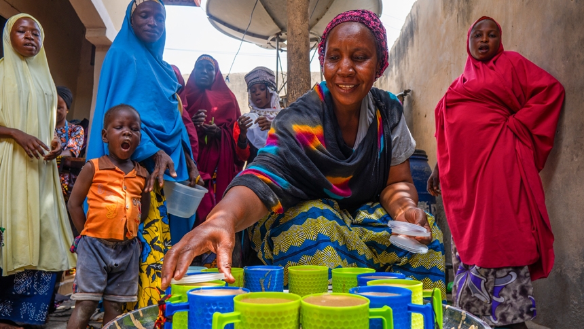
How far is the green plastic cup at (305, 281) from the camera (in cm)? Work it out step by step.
Edge pixels: (288, 281), (328, 281)
Physical span ≈ 9.9 cm
Apparent span = 328 − 288 = 40 px
Focal length ≈ 430 px
Distance = focal length × physical span ÷ apparent span = 430 × 9.9 ÷ 40 = 106.4 cm
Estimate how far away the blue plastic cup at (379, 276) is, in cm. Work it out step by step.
Edge pixels: (357, 281), (405, 275)
Physical span ≈ 11.5 cm
Apparent span = √((405 − 357)² + (281 − 275)²) = 48 px
Distance = focal length × physical span ÷ apparent span = 430 × 11.5 ÷ 48 = 103.0 cm
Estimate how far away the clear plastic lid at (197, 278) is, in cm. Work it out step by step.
Edge pixels: (171, 280), (224, 275)
Physical span ≈ 11.9 cm
Apparent span = √((224 − 171)² + (280 − 275)²) = 53 px
Distance = focal length × physical span ÷ apparent span = 430 × 11.9 ÷ 53 = 96.5 cm
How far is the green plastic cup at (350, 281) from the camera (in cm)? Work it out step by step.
Edge pixels: (331, 271), (375, 271)
Physical span ≈ 11.0 cm
Apparent span = 375 − 331 = 44 px
Distance = focal length × physical span ÷ apparent span = 430 × 11.0 ÷ 44 = 107.5 cm
